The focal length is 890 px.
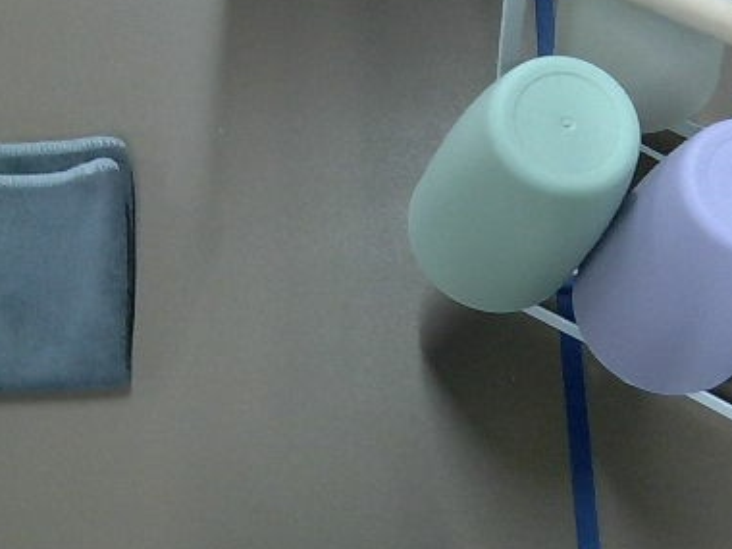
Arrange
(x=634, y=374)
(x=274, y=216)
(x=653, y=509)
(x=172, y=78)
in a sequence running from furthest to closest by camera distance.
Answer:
1. (x=172, y=78)
2. (x=274, y=216)
3. (x=653, y=509)
4. (x=634, y=374)

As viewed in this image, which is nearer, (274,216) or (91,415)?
(91,415)

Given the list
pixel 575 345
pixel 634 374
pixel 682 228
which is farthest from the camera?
pixel 575 345

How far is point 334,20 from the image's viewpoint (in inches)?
20.16

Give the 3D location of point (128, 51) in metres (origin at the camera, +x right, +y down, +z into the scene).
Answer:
(-0.135, -0.127, 0.518)

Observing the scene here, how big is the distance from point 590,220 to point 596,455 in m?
0.15

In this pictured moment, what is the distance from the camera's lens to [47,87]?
1.689 ft

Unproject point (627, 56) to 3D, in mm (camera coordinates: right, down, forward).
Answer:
(107, -89, 359)

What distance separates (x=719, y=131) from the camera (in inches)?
11.25

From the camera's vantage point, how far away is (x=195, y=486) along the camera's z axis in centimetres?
42.4

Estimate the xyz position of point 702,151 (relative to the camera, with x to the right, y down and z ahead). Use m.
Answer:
(0.109, -0.040, 0.283)

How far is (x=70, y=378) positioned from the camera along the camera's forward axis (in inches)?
17.33

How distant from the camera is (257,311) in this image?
0.45 metres

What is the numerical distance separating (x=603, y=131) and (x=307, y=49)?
0.842ft

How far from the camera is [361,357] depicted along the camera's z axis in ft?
1.44

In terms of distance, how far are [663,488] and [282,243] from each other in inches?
8.74

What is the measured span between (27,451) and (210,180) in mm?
163

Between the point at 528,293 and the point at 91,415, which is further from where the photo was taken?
the point at 91,415

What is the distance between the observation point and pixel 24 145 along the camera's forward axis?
489 millimetres

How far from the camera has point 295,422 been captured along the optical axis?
1.410 ft

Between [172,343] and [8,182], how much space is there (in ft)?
0.42

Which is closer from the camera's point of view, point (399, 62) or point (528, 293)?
point (528, 293)

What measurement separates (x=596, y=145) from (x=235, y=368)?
22.6 cm
